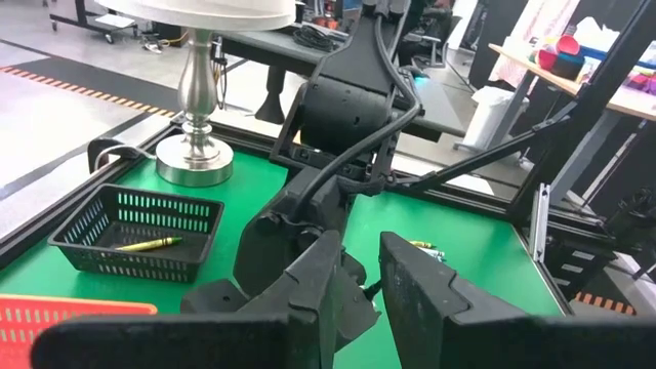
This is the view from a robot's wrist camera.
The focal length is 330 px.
fingertips to the black tray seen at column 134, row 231 under 20 centimetres?
a: No b: Yes
a
